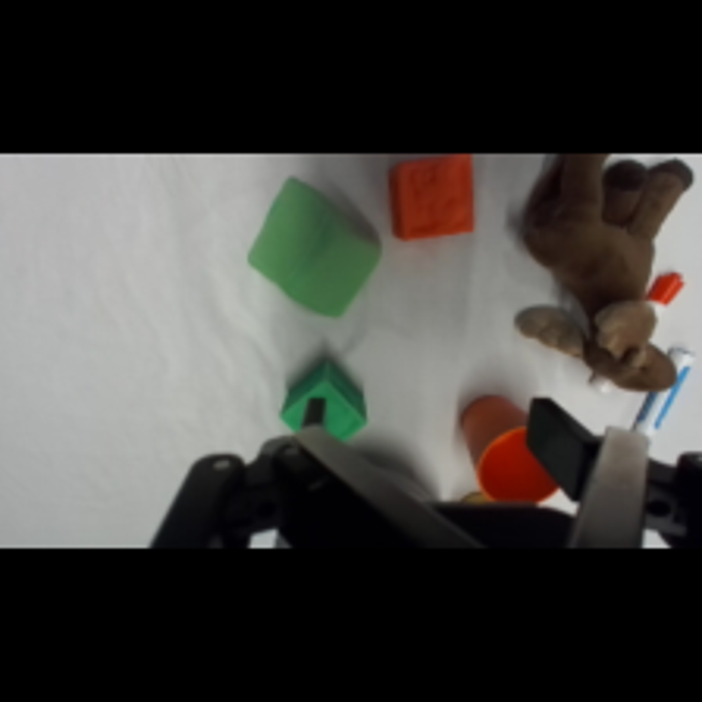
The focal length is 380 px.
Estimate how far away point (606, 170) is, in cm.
32.2
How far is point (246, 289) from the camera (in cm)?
34.9
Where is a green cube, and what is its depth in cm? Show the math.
Location: (311, 252)
Edge pixels: (267, 219), (362, 286)
Span in the image = √((362 - 267)² + (286 - 219)²) = 116 px
Actual span ≈ 9.7 cm
Depth = focal length · actual span / span in the image = 380 · 9.7 / 116 = 31.8 cm
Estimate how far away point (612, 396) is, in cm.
39.4
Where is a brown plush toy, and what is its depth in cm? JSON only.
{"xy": [597, 233], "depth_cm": 28.6}
